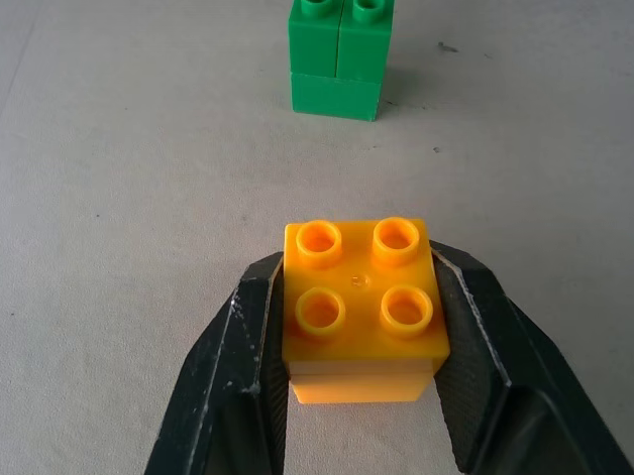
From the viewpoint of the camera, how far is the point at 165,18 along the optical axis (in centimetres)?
17.4

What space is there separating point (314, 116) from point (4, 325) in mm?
122

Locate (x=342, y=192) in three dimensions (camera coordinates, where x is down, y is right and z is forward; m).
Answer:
(-0.016, 0.009, 0.137)

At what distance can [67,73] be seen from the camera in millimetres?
162

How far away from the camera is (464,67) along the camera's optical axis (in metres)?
0.159

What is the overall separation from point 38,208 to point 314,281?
109mm

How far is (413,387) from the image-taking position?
0.320 feet

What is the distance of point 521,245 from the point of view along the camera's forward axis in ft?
0.409

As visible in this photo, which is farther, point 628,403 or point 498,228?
point 498,228

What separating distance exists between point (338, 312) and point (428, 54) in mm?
129

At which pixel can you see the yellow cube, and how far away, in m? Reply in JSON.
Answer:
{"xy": [361, 310], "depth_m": 0.080}

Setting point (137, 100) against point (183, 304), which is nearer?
point (183, 304)

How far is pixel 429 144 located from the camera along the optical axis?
5.68 inches

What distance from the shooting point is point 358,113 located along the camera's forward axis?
14.7 centimetres

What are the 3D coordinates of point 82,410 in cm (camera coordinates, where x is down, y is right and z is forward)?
(4.8, -6.4, 10.7)

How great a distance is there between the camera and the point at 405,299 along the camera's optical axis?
0.079 meters

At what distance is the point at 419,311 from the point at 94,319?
0.096 metres

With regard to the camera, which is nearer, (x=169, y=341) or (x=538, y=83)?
(x=169, y=341)
